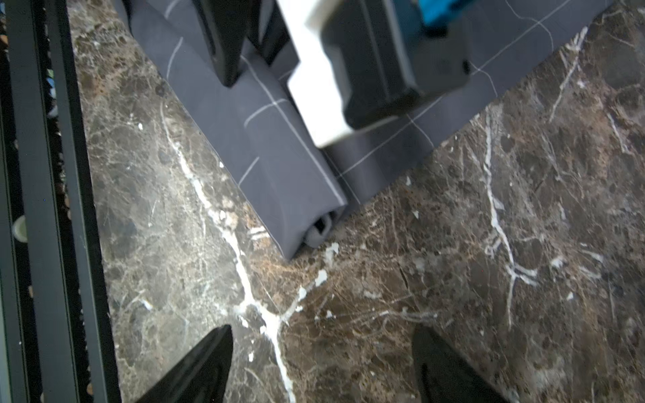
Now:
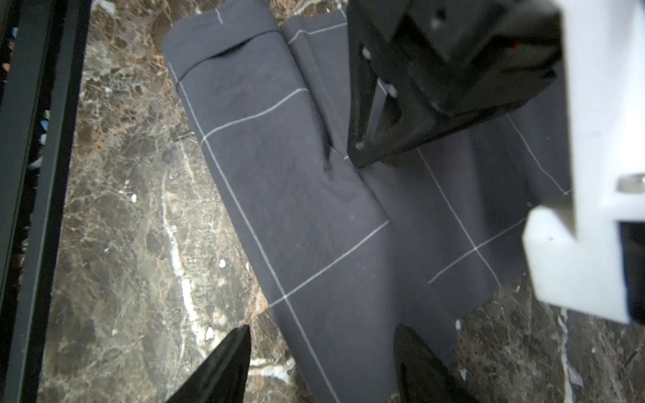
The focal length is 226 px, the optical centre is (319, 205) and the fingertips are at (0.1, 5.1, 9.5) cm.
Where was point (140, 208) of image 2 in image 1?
[147, 133]
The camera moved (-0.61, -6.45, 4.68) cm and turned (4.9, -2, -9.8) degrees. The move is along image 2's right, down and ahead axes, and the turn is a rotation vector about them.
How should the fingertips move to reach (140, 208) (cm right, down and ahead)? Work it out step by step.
Same point in image 1: (147, 133)
Lens distortion: small, but non-square pixels can throw off triangulation
Depth by eye ≈ 15.2 cm
Right of the camera = (x − centre x) × depth / focal length = (140 − 319) × 15.2 / 226 = -12.0 cm
Down from the camera = (y − centre y) × depth / focal length = (208 − 205) × 15.2 / 226 = 0.2 cm
From the fingertips = (right, down, depth) − fingertips = (-12.0, 0.2, 15.2) − (0.1, 5.1, 9.5) = (-12.1, -4.9, 5.7) cm
Between the fingers? no
